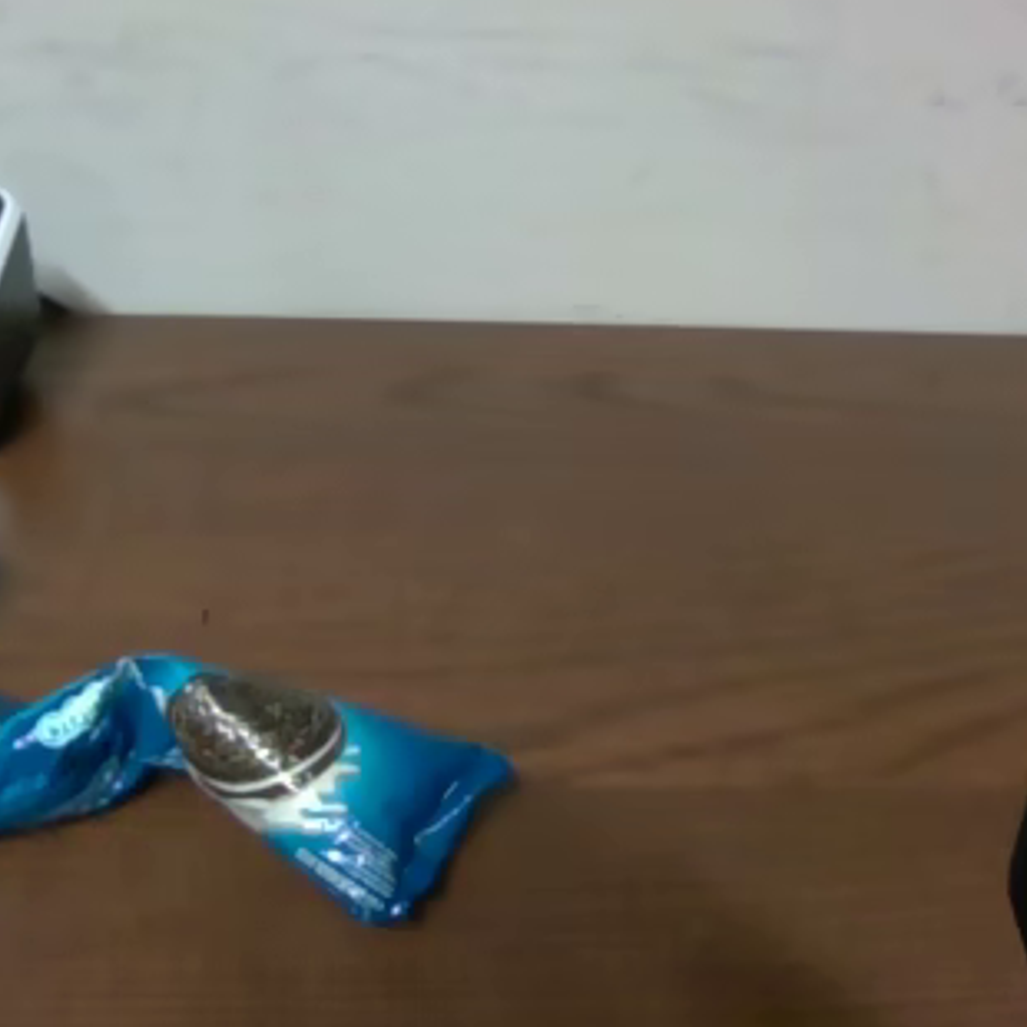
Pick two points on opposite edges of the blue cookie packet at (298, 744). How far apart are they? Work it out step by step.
Actual size ≈ 8.9 cm
Edges: (172, 657), (452, 852)
Size in pixels = sqrt((452 - 172)^2 + (852 - 657)^2) = 341 px
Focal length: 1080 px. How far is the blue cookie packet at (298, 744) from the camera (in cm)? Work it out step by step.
Distance = focal length * actual size / size in pixels = 1080 * 8.9 / 341 = 28.2 cm
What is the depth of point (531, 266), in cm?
58.4
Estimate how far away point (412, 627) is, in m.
0.37
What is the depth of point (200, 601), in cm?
38.3
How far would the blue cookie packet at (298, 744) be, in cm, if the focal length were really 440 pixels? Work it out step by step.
Distance = focal length * actual size / size in pixels = 440 * 8.9 / 341 = 11.5 cm
